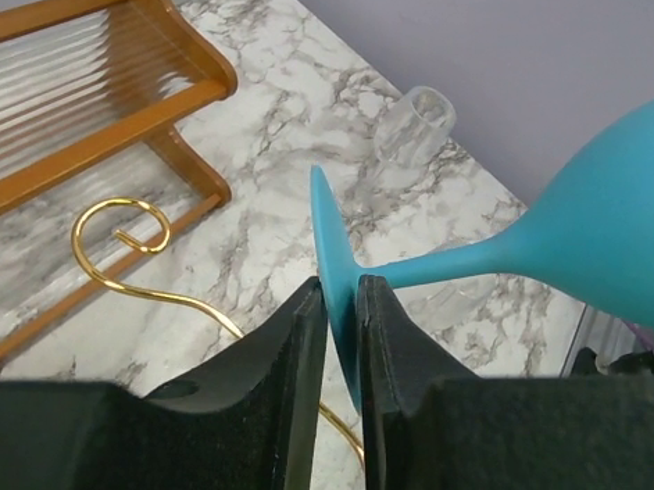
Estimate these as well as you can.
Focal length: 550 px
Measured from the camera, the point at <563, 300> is 75.6cm away.
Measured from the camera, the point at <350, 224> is 66.9cm away.
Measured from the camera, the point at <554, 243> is 15.3cm away.
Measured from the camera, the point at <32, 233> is 51.6cm away.
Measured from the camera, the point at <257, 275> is 58.7cm away.
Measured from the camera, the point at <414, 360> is 8.7cm away.
